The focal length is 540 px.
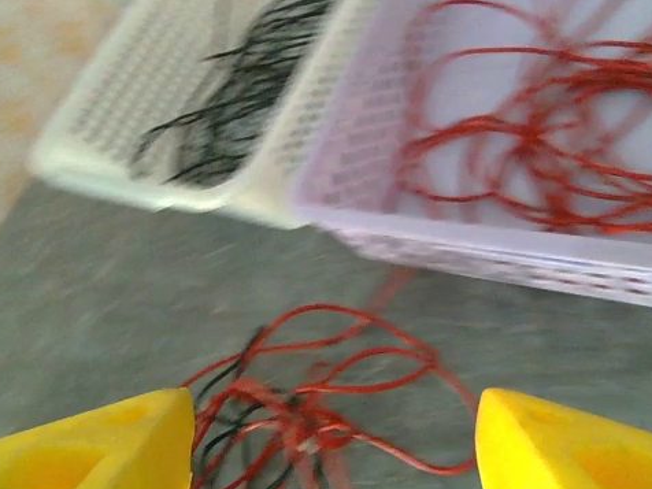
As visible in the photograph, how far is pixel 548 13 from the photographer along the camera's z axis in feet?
1.210

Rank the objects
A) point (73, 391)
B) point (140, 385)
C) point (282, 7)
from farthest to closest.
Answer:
point (282, 7) > point (73, 391) > point (140, 385)

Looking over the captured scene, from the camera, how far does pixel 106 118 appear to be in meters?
0.468

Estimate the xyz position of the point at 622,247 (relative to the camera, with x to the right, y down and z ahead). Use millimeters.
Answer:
(111, 1, 198)

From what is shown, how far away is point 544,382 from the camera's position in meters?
0.267

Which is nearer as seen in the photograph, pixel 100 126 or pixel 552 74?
pixel 552 74

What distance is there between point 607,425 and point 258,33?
1.712 feet

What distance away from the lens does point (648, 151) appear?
0.952 ft

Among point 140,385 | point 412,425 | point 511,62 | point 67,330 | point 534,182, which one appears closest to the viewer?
point 412,425

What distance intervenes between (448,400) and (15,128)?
2.257ft

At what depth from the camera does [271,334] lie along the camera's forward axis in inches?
14.36

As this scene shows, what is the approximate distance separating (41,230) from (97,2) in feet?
1.299

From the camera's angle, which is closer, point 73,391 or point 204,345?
point 204,345

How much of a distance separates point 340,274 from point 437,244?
10.6 centimetres

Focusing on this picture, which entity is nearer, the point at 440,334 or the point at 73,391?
the point at 440,334

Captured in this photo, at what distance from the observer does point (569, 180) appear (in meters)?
0.303

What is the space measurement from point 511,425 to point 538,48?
336 mm

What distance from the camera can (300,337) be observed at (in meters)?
0.353

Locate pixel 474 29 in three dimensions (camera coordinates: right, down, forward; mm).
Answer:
(113, -163, 394)

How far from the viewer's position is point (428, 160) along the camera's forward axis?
1.182 feet

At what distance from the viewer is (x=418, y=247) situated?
28.5cm

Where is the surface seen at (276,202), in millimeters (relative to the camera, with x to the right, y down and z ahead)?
(-31, -27, 337)

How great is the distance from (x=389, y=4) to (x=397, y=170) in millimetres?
110
